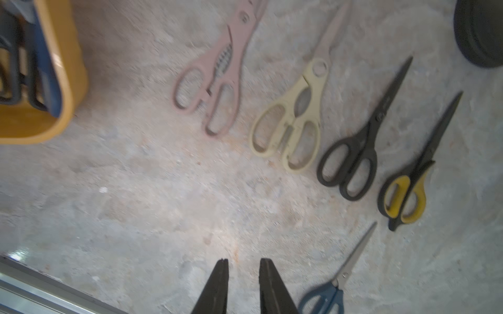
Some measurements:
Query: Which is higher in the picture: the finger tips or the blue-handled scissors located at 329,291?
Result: The finger tips
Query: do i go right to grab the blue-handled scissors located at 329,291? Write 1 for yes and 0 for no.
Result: 1
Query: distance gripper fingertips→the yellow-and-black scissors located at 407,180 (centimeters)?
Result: Roughly 25 cm
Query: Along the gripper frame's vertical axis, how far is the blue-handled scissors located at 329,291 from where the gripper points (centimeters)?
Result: Down by 17 cm
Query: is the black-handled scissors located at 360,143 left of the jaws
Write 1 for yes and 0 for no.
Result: 0
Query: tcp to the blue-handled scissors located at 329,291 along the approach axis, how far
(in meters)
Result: Roughly 0.08 m
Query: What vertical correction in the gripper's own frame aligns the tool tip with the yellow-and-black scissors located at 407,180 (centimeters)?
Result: Down by 3 cm
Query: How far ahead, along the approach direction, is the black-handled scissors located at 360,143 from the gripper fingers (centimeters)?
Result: Roughly 15 cm
